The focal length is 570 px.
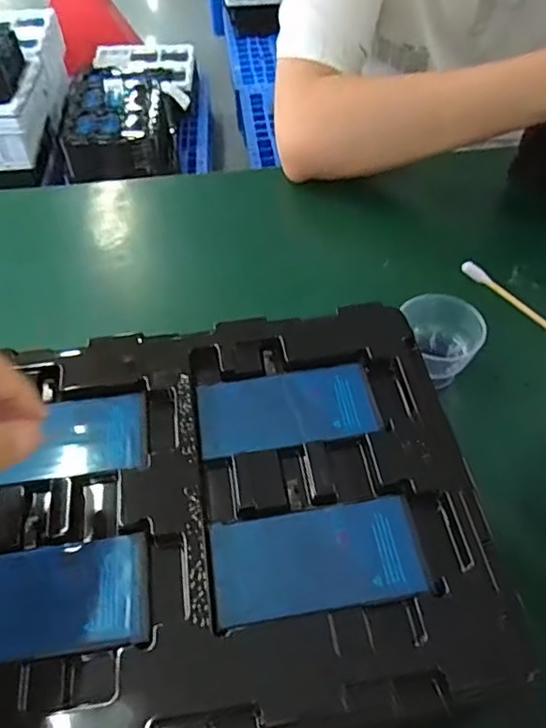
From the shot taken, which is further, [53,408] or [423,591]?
[53,408]

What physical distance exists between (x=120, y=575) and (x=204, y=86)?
2000 mm

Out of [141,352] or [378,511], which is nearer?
[378,511]

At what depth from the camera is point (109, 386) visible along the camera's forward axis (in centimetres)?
32.2

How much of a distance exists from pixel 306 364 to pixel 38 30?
6.143 ft

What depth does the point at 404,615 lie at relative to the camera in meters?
0.246

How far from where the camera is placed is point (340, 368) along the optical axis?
0.330 metres

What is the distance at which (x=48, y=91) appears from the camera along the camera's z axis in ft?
5.788

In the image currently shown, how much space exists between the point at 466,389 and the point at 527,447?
83 mm

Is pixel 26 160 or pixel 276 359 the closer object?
pixel 276 359

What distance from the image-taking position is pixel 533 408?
42.5 centimetres

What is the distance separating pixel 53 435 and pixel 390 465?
17.8 centimetres

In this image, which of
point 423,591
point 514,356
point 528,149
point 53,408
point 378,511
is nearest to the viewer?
point 423,591

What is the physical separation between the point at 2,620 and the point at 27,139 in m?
1.501

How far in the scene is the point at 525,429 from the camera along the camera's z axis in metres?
0.421

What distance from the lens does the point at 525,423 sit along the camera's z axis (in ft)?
1.388

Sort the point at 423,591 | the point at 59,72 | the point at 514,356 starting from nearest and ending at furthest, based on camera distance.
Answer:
1. the point at 423,591
2. the point at 514,356
3. the point at 59,72

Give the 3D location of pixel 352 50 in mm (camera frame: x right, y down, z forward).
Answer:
(79, -306, 585)

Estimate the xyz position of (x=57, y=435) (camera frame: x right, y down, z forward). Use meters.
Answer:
(-0.113, 0.039, 0.302)

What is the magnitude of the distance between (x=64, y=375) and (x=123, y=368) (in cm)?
3.3

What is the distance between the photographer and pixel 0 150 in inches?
59.45

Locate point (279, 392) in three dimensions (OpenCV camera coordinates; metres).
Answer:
(0.004, 0.017, 0.323)

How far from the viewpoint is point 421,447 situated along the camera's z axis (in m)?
0.293
